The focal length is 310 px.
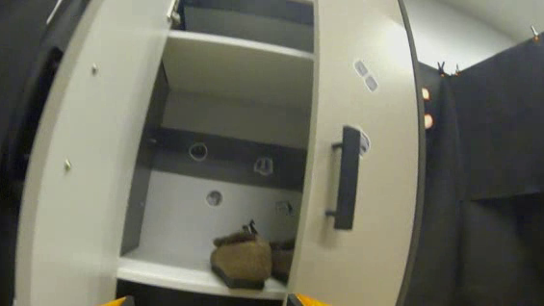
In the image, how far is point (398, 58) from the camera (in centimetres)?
53.2

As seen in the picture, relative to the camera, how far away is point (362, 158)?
17.55 inches

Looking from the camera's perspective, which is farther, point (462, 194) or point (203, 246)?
point (462, 194)

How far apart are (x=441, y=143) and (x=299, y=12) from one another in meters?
0.864

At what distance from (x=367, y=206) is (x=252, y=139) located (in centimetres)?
39.0

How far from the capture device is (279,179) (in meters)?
0.754

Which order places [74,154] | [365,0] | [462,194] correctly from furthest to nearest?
1. [462,194]
2. [365,0]
3. [74,154]

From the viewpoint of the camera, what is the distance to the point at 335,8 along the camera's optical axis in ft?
1.680

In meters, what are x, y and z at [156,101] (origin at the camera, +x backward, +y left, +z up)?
(-0.599, 0.237, 0.125)

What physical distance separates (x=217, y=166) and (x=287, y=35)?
0.418 m

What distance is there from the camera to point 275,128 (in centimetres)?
76.6

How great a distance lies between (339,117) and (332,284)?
0.272 m

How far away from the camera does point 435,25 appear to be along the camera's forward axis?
192.4 cm

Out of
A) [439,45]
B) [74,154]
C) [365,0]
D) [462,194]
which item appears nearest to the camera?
[74,154]

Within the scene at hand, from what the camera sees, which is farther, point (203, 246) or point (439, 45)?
point (439, 45)

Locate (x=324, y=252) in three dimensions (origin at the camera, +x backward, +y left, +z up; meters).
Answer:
(-0.398, -0.076, -0.153)

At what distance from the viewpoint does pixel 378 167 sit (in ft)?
1.495

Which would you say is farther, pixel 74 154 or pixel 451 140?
pixel 451 140

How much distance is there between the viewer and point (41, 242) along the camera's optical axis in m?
0.172

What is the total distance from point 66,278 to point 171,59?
1.693 feet

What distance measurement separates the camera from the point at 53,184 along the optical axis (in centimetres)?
18.9

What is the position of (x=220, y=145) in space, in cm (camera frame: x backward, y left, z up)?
(-73.0, 12.4, 2.0)

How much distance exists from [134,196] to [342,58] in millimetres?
475
